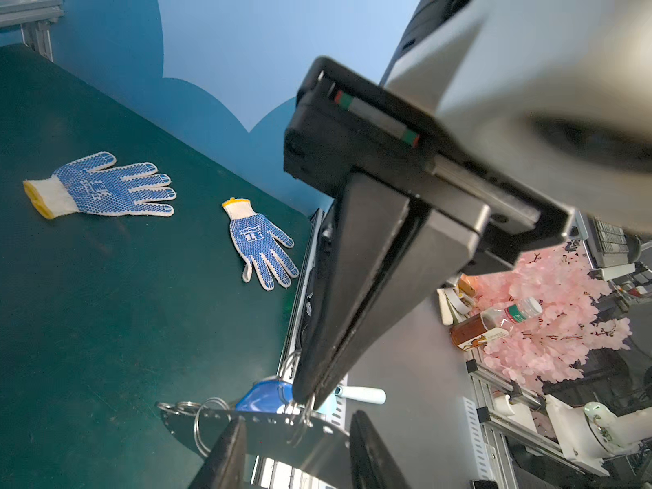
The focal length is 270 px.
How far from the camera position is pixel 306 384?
3.76 inches

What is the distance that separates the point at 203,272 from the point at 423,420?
0.519 meters

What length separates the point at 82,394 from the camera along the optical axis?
28.3 cm

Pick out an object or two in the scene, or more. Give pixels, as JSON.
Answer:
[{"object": "flat grey metal keyring plate", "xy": [269, 432]}]

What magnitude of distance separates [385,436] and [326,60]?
558 millimetres

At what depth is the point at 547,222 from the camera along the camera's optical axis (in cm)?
10.7

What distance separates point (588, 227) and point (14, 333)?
2.893 ft

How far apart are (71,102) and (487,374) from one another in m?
1.113

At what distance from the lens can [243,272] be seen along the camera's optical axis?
20.58 inches

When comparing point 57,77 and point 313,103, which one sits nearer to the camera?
point 313,103

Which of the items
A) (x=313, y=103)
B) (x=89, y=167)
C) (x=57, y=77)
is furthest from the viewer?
(x=57, y=77)

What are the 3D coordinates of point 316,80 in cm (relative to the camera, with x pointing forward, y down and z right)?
(9.2, -4.7, -0.4)

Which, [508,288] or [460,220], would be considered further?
[508,288]

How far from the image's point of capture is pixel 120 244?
0.414m

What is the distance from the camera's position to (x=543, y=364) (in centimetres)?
77.1

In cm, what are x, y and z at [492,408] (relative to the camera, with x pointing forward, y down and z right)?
(69.9, 38.4, 41.1)

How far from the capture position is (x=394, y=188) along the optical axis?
0.306 ft

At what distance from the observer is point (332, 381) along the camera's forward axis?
9.8 centimetres
